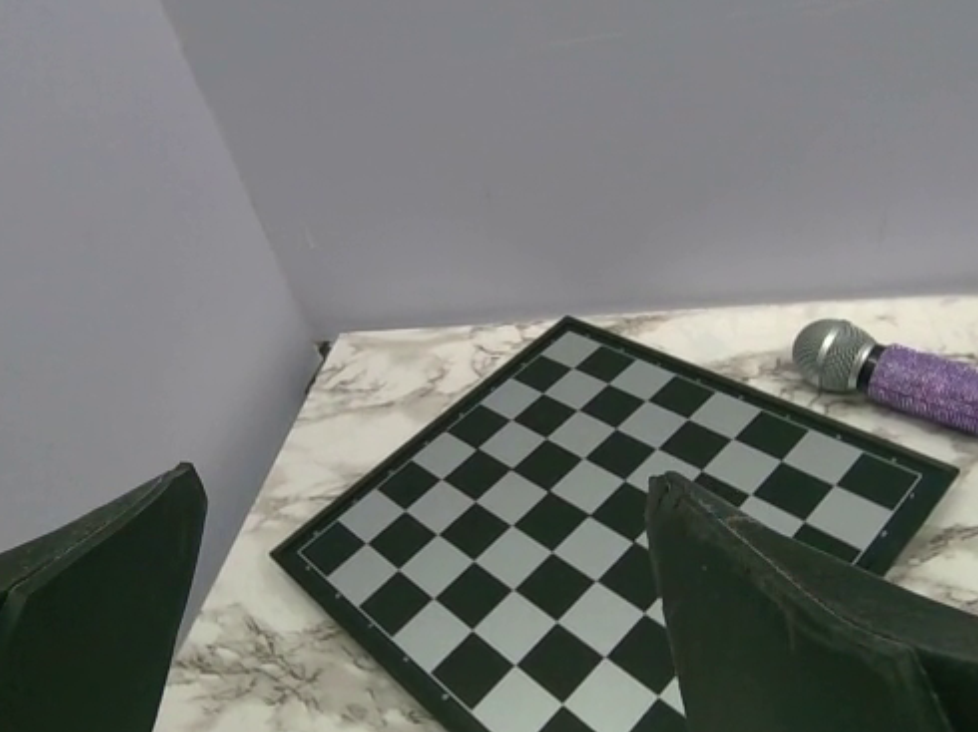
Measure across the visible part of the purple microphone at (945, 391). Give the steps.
Actual span ~ 4.0 cm
Endpoints: (936, 421), (955, 362)
Span in pixels = sqrt((955 - 936)**2 + (421 - 362)**2) = 62 px
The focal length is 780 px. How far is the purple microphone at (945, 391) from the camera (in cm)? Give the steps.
Distance from the camera = focal length * actual span / span in pixels = 780 * 4.0 / 62 = 50.3 cm
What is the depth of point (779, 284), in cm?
64.8
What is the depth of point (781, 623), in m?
0.087
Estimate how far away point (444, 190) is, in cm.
65.7
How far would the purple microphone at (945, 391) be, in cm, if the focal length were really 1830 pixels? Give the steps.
Distance from the camera = focal length * actual span / span in pixels = 1830 * 4.0 / 62 = 118.1 cm
